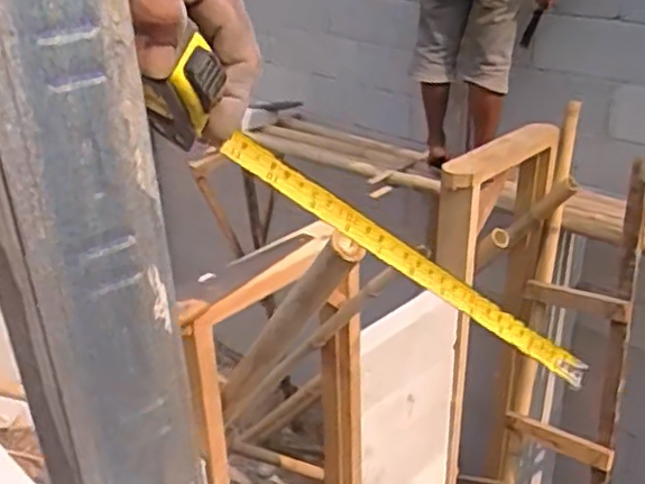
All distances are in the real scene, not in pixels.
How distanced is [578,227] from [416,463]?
859mm

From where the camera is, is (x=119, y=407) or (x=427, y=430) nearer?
(x=119, y=407)

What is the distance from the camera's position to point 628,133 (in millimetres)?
2259

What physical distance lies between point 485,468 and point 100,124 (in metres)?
2.821

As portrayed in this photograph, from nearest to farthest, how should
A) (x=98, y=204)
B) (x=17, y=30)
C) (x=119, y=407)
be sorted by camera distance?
(x=17, y=30), (x=98, y=204), (x=119, y=407)

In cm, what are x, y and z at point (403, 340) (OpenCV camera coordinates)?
(20.0, 24.5, 184.1)

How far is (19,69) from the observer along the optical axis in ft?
0.489

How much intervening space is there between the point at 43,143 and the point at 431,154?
252.9 centimetres

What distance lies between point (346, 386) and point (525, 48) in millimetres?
1244

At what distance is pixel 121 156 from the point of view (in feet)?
0.555

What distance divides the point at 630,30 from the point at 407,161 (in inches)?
34.74

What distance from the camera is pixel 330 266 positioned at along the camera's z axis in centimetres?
115.7

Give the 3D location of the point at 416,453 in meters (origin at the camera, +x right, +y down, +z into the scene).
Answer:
(0.284, 0.636, 2.239)

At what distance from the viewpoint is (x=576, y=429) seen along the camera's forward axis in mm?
2243

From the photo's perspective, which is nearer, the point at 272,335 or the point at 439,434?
the point at 272,335

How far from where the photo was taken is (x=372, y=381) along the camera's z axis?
1881 mm

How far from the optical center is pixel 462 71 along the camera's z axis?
2342 mm

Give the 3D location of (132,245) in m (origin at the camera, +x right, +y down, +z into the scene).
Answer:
(-0.045, 0.001, 0.178)

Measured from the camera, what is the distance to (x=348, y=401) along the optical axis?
1.881m

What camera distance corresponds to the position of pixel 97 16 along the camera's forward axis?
0.155 metres

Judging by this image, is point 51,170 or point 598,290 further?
point 598,290

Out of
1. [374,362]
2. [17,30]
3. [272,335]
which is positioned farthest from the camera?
[374,362]

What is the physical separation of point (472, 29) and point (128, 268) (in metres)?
2.200
